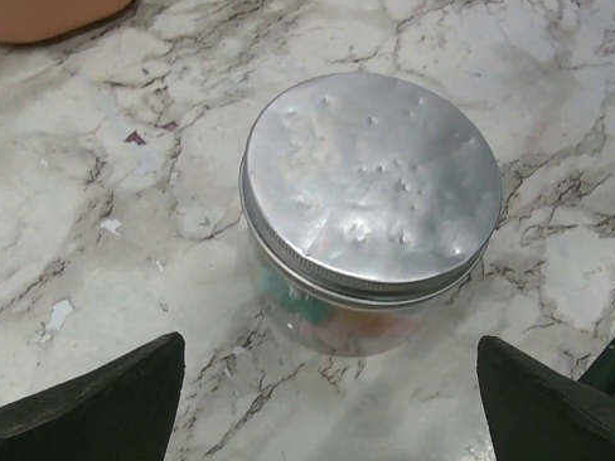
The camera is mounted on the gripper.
To grasp the dented silver lid, what opening width is needed?
Answer:
79 mm.
i need the depth for the dented silver lid
Answer:
150 mm.
